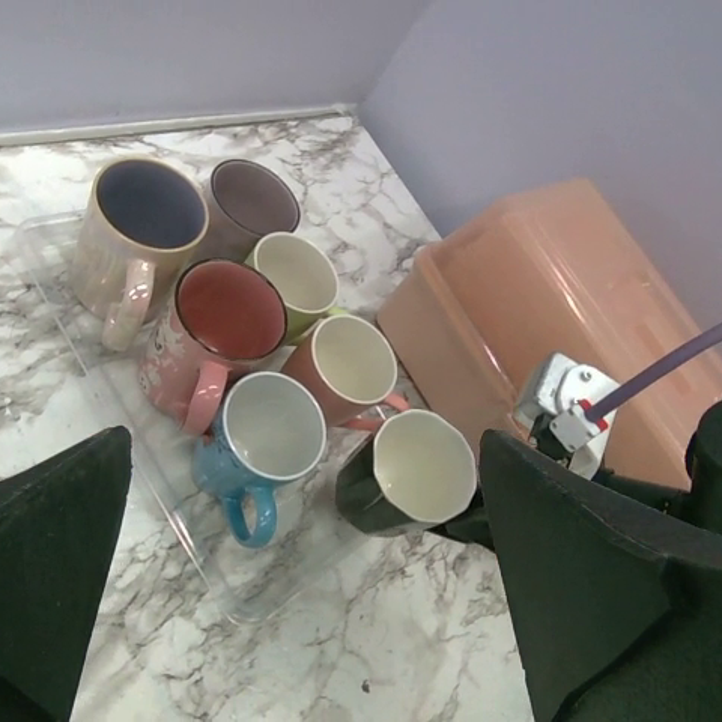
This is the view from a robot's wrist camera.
how much further does the gripper need to advance to be level with the mug at pixel x=263, y=442
Use a full sentence.
Ignoring sideways offset, the mug at pixel x=263, y=442 is ahead of the fingertips along the gripper's pointing direction by 15.9 centimetres.
Is it a move to the right to line the TCP up with the mug at pixel x=263, y=442? True or false?
false
